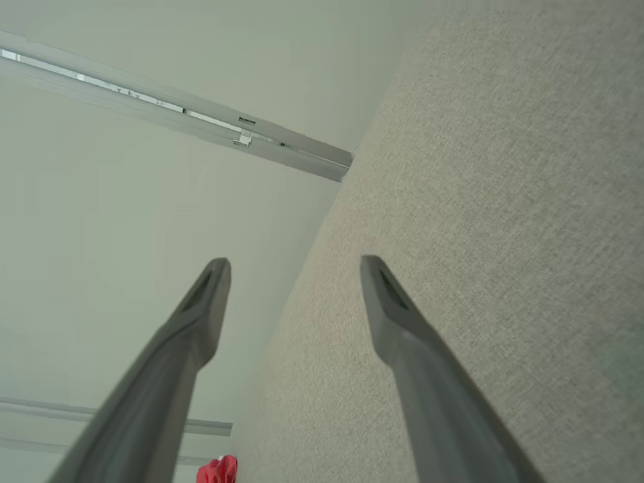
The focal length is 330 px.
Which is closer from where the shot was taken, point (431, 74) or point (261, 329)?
point (431, 74)

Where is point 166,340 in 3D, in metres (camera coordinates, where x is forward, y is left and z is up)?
(0.072, 0.035, -0.023)

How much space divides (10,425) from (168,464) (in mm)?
1464

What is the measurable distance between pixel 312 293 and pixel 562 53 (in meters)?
0.31

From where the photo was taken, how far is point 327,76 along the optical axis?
2.210 ft

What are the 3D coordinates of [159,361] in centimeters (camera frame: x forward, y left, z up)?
(6.7, 3.4, -2.6)

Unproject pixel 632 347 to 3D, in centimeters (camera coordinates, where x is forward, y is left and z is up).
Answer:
(12.5, -11.0, -3.7)

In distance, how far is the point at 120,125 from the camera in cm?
63.2

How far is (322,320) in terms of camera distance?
35.3 cm

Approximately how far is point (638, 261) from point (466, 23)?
222 mm

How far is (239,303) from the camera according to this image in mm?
906

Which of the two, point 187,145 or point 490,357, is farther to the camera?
point 187,145

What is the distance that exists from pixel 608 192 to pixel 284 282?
0.80m

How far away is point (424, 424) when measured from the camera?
68mm

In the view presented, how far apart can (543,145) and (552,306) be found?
80 millimetres

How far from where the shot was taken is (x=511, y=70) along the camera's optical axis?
20.8 centimetres

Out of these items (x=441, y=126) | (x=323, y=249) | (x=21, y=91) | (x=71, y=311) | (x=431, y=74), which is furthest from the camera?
(x=71, y=311)

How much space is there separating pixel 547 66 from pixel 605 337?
0.14 m

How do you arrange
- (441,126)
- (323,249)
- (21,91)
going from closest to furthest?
1. (441,126)
2. (323,249)
3. (21,91)

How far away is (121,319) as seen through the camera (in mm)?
863

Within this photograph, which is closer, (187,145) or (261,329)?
(187,145)

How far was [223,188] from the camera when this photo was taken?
74.2cm

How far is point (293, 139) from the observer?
72.2 centimetres
